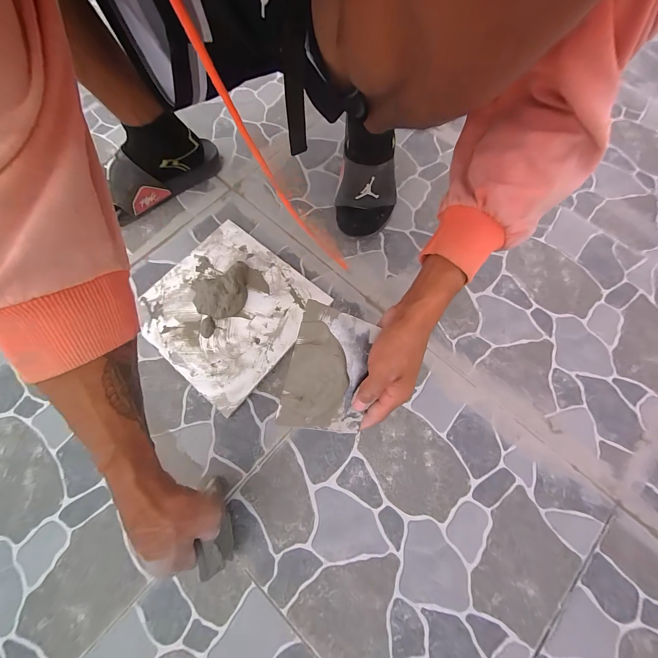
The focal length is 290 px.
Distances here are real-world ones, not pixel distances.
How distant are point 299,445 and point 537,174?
1.363ft

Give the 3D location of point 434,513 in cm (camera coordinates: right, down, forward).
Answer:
(14.5, 25.4, 39.5)

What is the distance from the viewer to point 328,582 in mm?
368

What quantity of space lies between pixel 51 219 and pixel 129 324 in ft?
0.286

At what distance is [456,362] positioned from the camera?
45.7 centimetres

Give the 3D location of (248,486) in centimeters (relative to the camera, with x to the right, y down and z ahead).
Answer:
(-11.4, 22.2, 40.3)

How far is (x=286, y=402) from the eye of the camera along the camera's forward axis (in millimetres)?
315

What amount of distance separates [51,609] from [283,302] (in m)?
0.489

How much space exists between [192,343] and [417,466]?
1.280 feet

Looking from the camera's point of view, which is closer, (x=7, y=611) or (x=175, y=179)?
(x=7, y=611)

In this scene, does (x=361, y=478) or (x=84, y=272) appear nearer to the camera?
(x=84, y=272)

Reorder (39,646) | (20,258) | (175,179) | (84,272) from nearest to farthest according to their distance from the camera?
(20,258) → (84,272) → (39,646) → (175,179)

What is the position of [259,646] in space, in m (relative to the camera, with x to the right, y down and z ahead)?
(-0.085, 0.387, 0.348)

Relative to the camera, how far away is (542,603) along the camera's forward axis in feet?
1.196

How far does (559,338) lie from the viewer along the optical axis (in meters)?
0.471

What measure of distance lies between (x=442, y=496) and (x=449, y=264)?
0.325 m

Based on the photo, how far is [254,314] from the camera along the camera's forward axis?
47.4 centimetres

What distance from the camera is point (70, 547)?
373 millimetres

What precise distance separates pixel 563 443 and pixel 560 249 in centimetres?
33.5

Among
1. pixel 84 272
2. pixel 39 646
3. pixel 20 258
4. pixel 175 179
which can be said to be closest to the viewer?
pixel 20 258

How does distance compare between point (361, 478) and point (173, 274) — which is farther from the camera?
point (173, 274)

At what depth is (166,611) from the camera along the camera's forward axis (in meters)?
0.356

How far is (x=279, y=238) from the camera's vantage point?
523 millimetres
